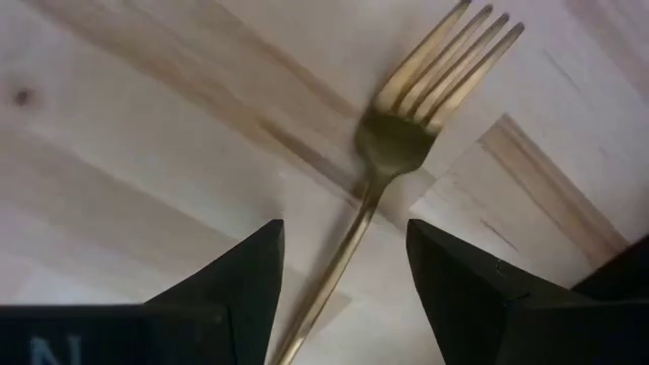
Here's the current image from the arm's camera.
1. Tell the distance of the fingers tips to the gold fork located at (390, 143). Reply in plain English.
The distance separating the gold fork located at (390, 143) from the fingertips is 1.3 inches.
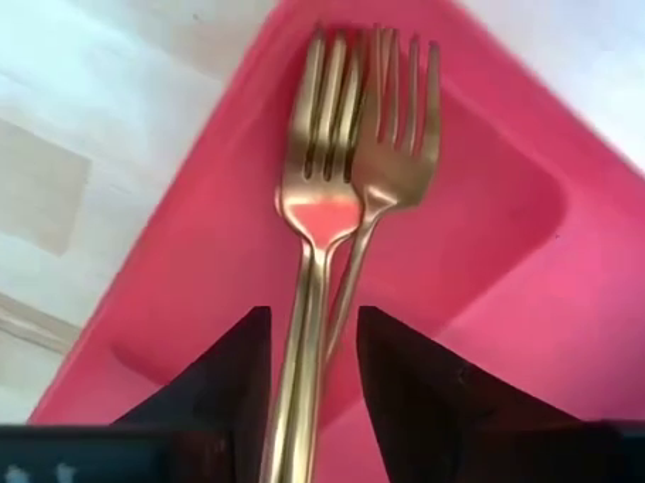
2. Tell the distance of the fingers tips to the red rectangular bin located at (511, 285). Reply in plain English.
The distance separating the red rectangular bin located at (511, 285) from the fingertips is 4.0 inches.
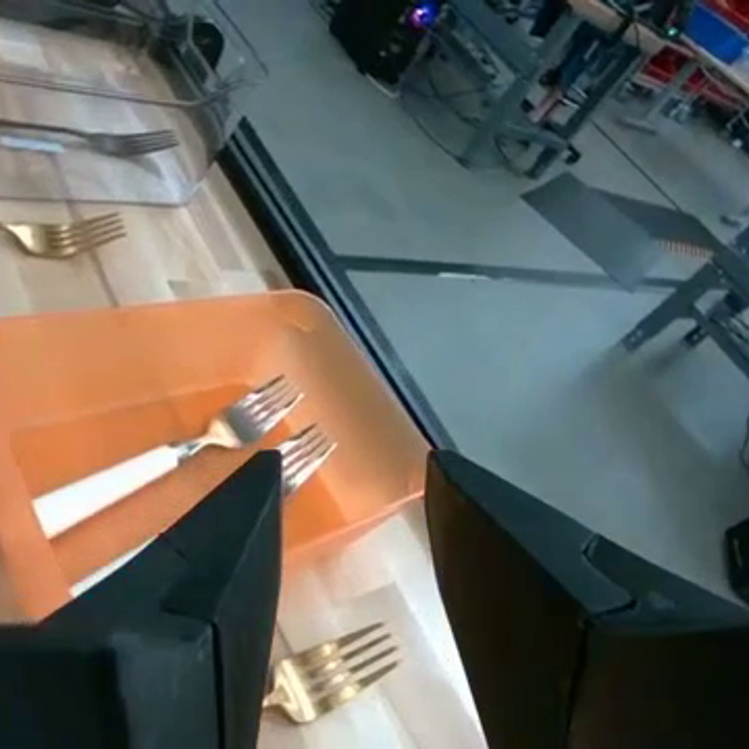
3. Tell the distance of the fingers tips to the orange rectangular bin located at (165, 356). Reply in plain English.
The distance separating the orange rectangular bin located at (165, 356) from the fingertips is 9.7 inches.
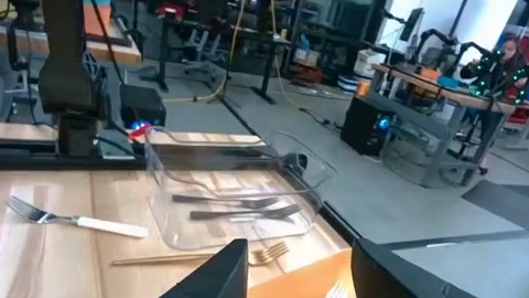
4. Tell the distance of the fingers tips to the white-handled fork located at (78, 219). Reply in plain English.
The distance separating the white-handled fork located at (78, 219) from the fingertips is 17.1 inches.
